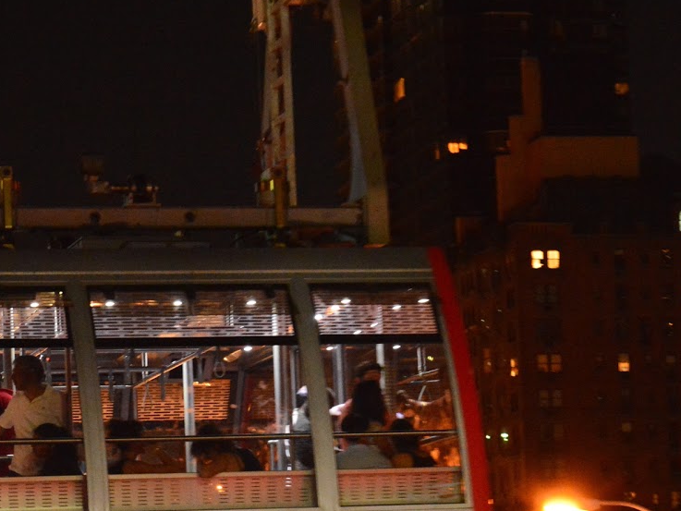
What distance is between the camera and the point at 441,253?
1472cm

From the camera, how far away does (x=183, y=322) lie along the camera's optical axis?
14.2 meters

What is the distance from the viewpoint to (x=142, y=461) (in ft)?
46.8

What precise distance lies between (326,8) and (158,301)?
3.60m

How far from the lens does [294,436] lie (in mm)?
14180

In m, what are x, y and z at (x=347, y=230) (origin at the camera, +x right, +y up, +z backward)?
(0.06, 0.19, -16.13)

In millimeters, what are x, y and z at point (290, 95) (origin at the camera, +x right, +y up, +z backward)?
(-394, 1263, -17033)

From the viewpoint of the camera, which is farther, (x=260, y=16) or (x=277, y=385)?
(x=260, y=16)

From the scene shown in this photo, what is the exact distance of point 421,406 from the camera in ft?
47.1

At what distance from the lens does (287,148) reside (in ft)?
54.7

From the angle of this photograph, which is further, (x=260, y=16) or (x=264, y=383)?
(x=260, y=16)

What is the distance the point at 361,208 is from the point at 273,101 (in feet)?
5.79

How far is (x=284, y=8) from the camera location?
678 inches

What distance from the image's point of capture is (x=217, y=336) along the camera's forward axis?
46.4ft

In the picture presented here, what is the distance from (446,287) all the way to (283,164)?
2612mm

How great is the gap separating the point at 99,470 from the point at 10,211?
2268 millimetres

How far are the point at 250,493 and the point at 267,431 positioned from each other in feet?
1.53

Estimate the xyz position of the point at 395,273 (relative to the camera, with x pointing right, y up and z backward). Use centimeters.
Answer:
(38, -12, -1451)

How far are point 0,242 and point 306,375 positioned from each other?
2.71m

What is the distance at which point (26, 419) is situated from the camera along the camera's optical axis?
13723mm

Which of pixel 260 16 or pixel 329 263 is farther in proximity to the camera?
pixel 260 16
